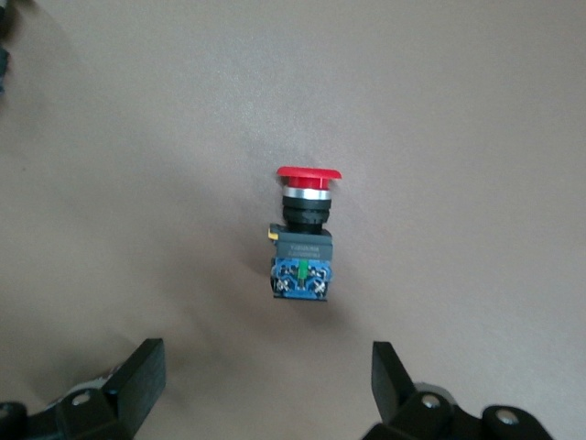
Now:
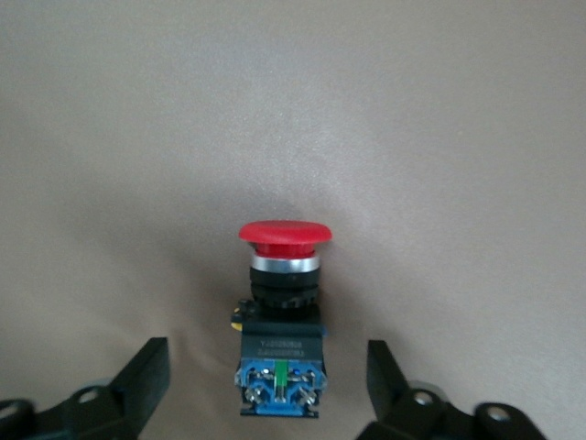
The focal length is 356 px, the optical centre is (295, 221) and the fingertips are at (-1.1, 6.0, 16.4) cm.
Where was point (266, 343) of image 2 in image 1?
[294, 247]
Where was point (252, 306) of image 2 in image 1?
[281, 226]
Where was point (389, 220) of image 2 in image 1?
[380, 172]
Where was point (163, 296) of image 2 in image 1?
[214, 221]
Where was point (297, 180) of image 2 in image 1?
[315, 139]
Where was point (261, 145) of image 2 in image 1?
[290, 112]
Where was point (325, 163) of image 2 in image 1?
[336, 128]
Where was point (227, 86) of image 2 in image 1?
[267, 66]
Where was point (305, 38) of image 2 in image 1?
[326, 34]
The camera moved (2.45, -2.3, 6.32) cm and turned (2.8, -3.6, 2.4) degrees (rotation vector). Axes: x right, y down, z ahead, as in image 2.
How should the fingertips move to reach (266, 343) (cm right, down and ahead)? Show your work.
In image 1: (294, 247)
Lens distortion: small
Corrected for the turn = (294, 247) rotated by (-2.8, 3.6, -2.4) degrees = (318, 264)
Shift in y = 264 - 343 = -79 px
Pixels from centre = 264 - 221 = 43 px
Depth = (focal length × move down - pixels from centre × move ahead) / shift = (356 × (-2.3) - 43 × 6.32) / (-79) = (-818.8 - 271.76) / (-79) = -1090.56 / (-79) = 13.8 cm
Right of the camera = (x - centre x) × depth / focal length = (266 - 295) × 13.8 / 356 = -1.1 cm
Down from the camera = (y - centre y) × depth / focal length = (343 - 221) × 13.8 / 356 = 4.7 cm
From the fingertips = (right, down, depth) - fingertips = (-1.1, 4.7, 13.8) - (-1.1, 6.0, 16.4) = (0.0, -1.3, -2.6) cm
Would closing now pinch that exact spot? maybe
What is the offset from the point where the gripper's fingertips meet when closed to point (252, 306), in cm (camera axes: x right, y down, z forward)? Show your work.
In image 1: (281, 226)
Lens distortion: small
Corrected for the turn = (281, 226) rotated by (-2.8, 3.6, -2.4) degrees = (304, 244)
Shift in y = 244 - 306 = -62 px
Pixels from centre = 244 - 221 = 23 px
Depth = (focal length × move down - pixels from centre × move ahead) / shift = (356 × (-2.3) - 23 × 6.32) / (-62) = (-818.8 - 145.36) / (-62) = -964.16 / (-62) = 15.6 cm
Right of the camera = (x - centre x) × depth / focal length = (252 - 295) × 15.6 / 356 = -1.9 cm
Down from the camera = (y - centre y) × depth / focal length = (306 - 221) × 15.6 / 356 = 3.7 cm
From the fingertips = (right, down, depth) - fingertips = (-1.9, 3.7, 15.6) - (-1.1, 6.0, 16.4) = (-0.8, -2.3, -0.8) cm
Would closing now pinch that exact spot? no
